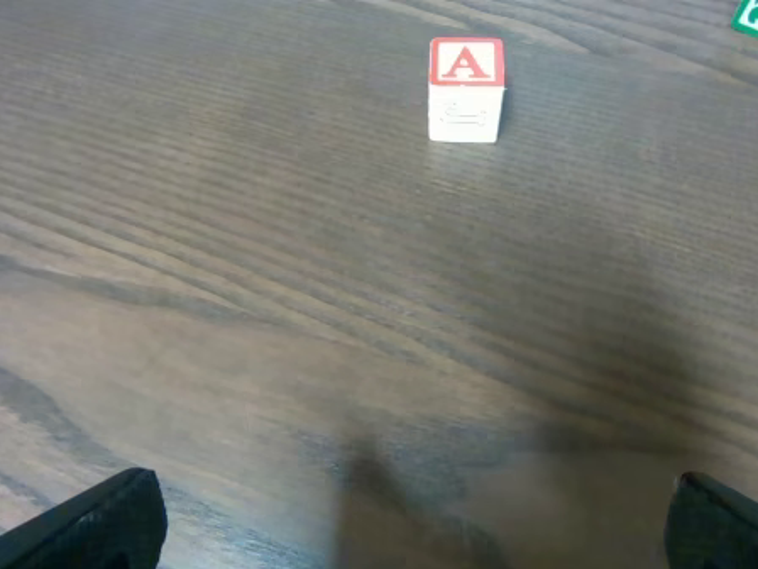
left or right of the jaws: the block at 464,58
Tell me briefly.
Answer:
Easy: right.
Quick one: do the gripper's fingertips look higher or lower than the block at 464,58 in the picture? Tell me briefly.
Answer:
The gripper's fingertips are lower in the picture.
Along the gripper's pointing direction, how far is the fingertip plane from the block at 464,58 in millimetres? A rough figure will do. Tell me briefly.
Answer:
173mm more.
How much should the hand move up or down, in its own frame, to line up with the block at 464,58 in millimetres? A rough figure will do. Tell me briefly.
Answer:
Just 64mm up.
